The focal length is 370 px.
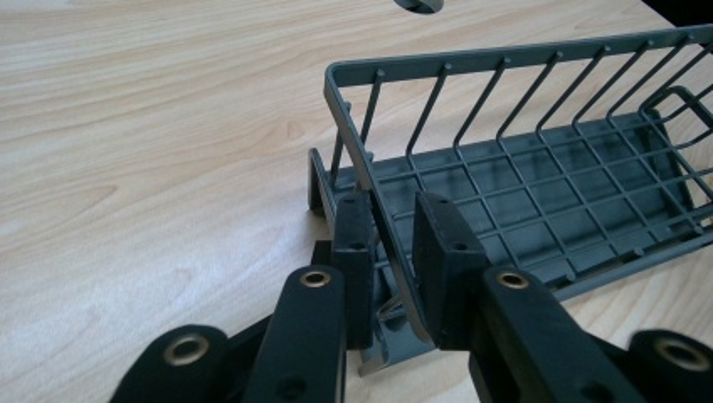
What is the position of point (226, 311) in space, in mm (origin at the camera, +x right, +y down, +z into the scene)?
(-63, 53, 177)

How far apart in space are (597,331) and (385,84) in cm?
20.5

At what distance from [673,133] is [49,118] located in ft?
1.463

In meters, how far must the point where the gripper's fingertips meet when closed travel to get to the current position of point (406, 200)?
0.080

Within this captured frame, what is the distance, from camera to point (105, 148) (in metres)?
0.208

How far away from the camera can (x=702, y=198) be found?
26.1cm

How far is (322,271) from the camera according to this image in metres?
0.071

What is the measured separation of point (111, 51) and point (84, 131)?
68 mm

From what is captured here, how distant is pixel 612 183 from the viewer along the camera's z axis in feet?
0.702

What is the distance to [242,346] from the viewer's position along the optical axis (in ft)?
0.211

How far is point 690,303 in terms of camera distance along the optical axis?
22.1cm

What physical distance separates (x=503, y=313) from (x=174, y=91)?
241 millimetres

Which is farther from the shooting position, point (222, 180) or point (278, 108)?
point (278, 108)

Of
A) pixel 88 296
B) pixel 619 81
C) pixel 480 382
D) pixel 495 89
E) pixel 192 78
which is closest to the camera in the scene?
pixel 480 382

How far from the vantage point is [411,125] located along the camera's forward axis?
0.831ft

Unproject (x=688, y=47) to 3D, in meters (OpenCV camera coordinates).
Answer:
(0.329, -0.153, 0.360)

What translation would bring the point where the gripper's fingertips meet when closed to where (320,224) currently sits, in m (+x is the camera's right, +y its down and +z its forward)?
(-0.030, 0.005, 0.093)

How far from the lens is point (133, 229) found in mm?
188

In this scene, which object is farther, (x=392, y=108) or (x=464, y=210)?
(x=392, y=108)

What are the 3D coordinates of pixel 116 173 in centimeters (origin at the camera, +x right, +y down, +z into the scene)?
(-13.3, -1.6, 20.2)

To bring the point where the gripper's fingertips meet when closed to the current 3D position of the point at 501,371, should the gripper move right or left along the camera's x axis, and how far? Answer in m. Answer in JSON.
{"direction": "right", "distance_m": 0.017}

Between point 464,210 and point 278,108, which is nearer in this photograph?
point 464,210

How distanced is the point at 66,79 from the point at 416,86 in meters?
0.230

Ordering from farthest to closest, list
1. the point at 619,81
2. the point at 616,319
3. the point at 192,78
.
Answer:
the point at 619,81 > the point at 192,78 > the point at 616,319

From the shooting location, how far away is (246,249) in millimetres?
193

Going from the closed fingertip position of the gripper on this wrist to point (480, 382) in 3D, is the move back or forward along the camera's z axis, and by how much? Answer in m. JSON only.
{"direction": "back", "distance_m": 0.043}

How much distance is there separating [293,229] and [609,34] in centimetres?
36.3
